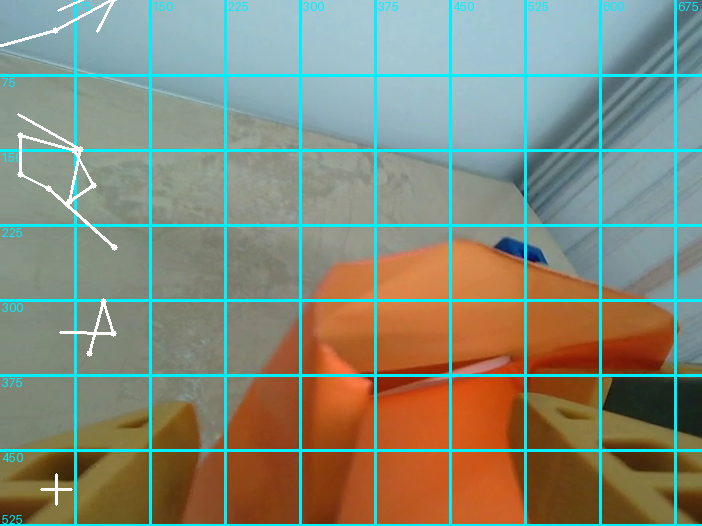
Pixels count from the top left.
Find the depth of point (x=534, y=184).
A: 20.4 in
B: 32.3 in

B

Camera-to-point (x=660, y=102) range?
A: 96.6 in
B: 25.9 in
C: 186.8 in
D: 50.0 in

B

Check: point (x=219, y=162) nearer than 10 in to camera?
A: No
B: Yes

A

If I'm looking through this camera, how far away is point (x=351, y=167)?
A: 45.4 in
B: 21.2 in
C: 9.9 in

B

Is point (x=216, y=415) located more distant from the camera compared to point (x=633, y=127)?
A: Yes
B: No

B

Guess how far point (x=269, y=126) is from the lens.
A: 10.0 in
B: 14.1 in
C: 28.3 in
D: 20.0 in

D

